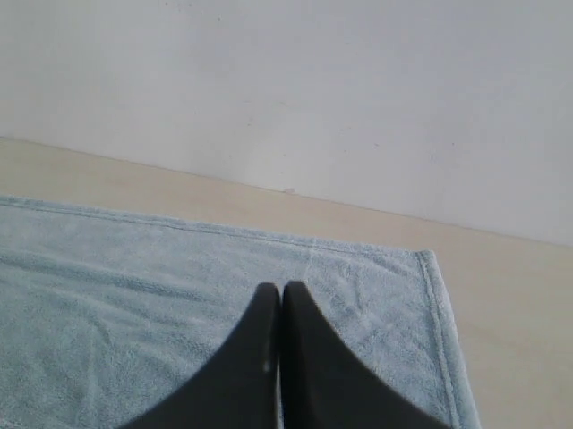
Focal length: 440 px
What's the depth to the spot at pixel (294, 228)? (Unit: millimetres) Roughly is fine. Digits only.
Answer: 625
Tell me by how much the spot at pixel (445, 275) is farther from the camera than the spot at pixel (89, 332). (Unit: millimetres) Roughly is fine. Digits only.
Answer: 126
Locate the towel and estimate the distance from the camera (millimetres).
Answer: (135, 295), 462 mm
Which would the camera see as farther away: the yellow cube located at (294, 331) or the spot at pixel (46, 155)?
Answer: Not in frame
